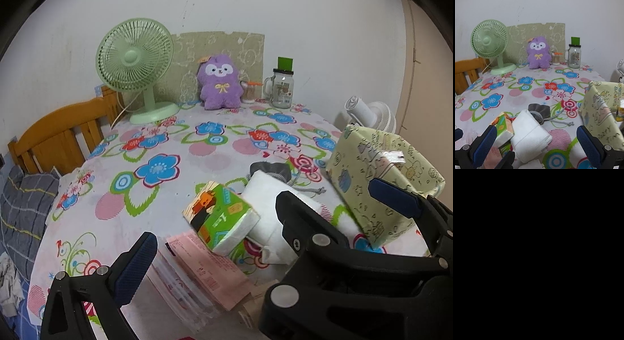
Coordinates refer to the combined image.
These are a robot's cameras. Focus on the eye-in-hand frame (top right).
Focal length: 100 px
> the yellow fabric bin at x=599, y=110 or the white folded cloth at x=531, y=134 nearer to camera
yellow fabric bin
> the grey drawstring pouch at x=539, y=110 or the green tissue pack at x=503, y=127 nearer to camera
green tissue pack
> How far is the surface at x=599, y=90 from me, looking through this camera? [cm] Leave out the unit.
19.8
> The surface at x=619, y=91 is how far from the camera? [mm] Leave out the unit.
191
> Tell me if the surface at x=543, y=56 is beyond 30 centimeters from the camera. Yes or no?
yes
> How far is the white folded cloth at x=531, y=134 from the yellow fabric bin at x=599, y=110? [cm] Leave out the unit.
12.3
